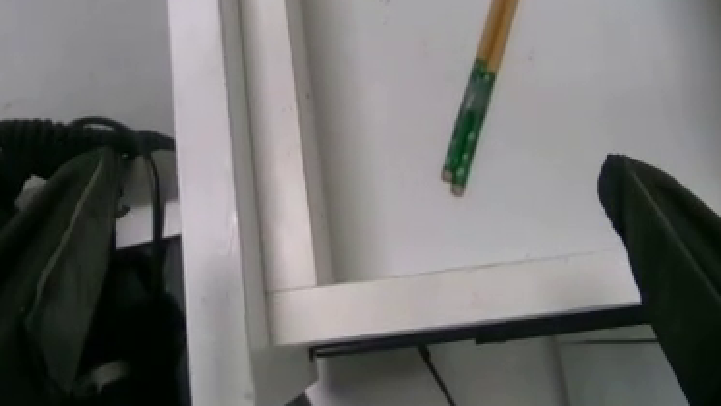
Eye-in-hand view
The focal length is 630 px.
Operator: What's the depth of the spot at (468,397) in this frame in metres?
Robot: About 0.670 meters.
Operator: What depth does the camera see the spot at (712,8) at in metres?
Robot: About 0.391 meters.
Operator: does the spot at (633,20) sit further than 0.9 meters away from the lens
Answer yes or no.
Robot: No.
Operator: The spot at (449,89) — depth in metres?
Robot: About 0.379 meters.
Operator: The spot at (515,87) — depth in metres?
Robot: About 0.380 meters.
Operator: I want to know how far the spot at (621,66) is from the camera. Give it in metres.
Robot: About 0.384 meters.
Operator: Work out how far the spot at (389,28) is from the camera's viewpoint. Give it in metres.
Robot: About 0.388 meters.
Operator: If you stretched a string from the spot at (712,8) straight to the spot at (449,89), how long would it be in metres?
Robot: About 0.166 meters.
